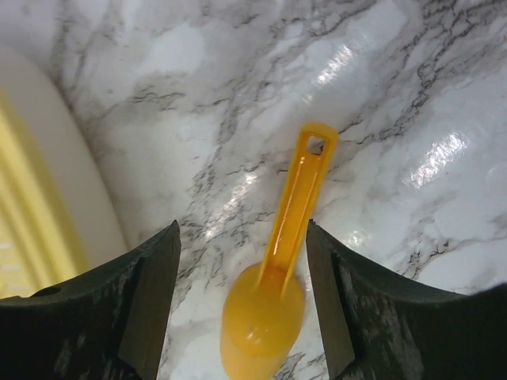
### How far left or right should I steer the arm to line up with the yellow-orange scoop, in millimetres?
12 millimeters right

